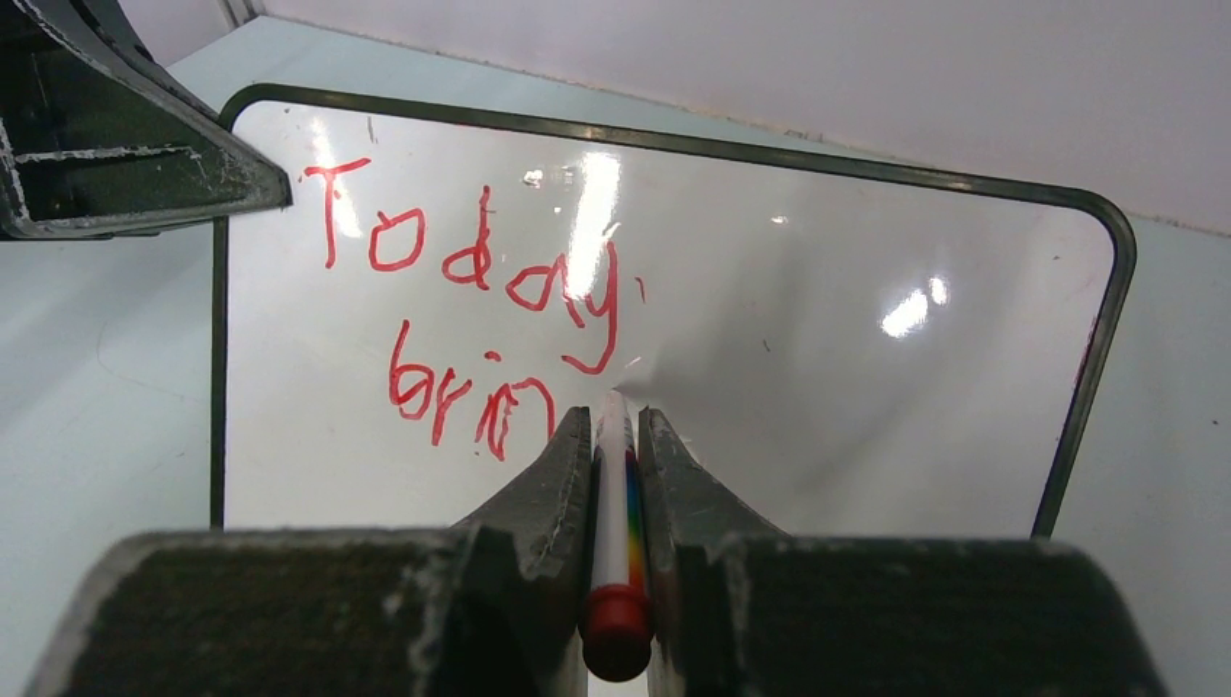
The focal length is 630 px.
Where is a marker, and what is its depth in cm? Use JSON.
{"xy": [617, 628], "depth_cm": 7.0}
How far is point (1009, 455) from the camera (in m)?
0.20
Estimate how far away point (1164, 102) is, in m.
0.41
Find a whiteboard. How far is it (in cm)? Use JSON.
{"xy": [852, 311], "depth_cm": 19.5}
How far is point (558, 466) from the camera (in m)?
0.10
